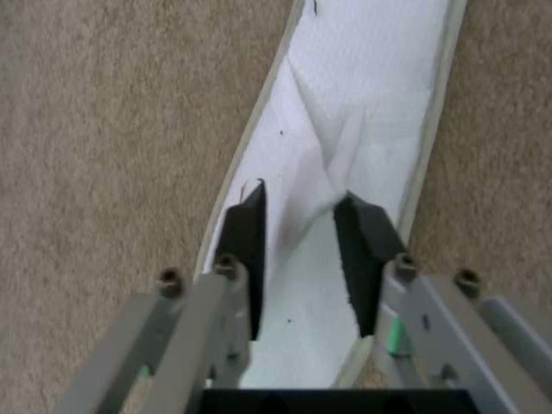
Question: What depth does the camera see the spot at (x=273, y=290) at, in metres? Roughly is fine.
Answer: Roughly 0.17 metres from the viewpoint.

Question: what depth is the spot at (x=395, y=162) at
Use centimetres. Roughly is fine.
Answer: Roughly 15 centimetres.

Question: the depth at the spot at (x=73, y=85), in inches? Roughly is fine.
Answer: 8 inches from the camera.

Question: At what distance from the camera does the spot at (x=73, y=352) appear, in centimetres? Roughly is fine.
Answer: Around 22 centimetres.

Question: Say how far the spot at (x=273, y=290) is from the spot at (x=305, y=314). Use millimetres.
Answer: It comes to 21 millimetres.

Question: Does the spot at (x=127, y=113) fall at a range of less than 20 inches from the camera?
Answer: yes

